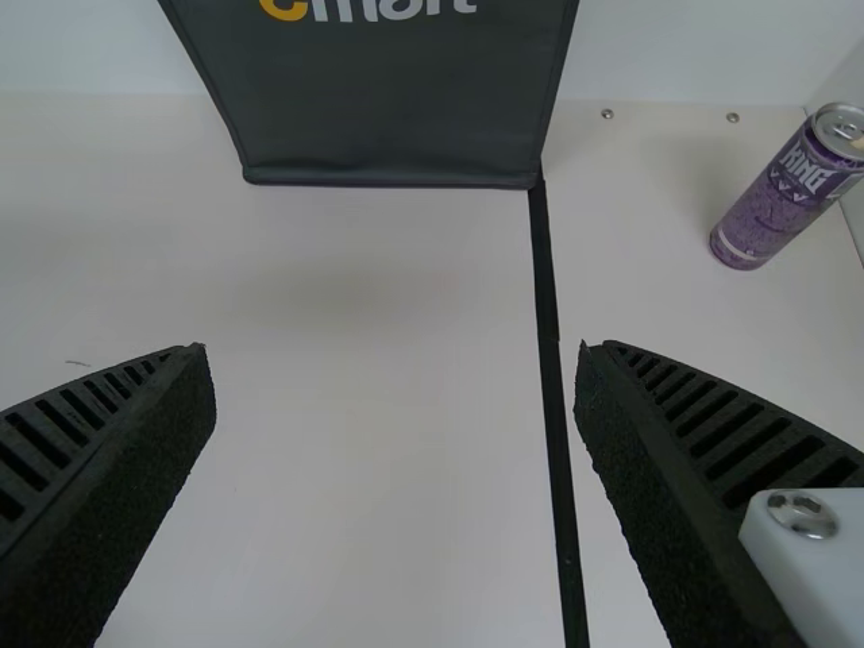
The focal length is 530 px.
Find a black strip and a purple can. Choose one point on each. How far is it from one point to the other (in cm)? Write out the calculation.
Black strip: pixel (551, 365), depth ~ 46.0 cm
Purple can: pixel (790, 189), depth ~ 40.4 cm
Difference across the image ~ 22.2 cm
Depth difference = 46.0 - 40.4 = 5.6 cm
Total distance = sqrt(difference across the image**2 + depth difference**2) = sqrt(22.2**2 + 5.6**2) = 22.9 cm
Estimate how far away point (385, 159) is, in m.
0.514
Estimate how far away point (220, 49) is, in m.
0.396
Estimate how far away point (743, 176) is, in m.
0.551
